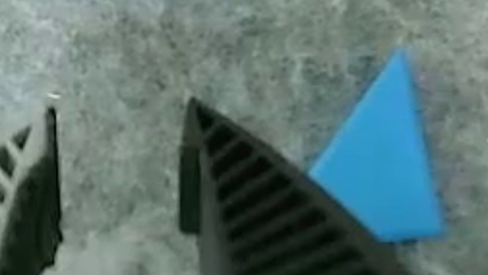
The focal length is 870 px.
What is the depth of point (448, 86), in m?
0.174
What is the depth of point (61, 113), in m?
0.179
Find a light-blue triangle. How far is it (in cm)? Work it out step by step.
Location: (374, 169)
Endpoints: (314, 165), (424, 141)
Apparent size = √((424 - 314)² + (165 - 141)²) = 113 px
Physical size ≈ 2.1 cm
Depth = focal length · physical size / apparent size = 870 · 2.1 / 113 = 16.2 cm
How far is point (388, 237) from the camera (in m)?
0.159
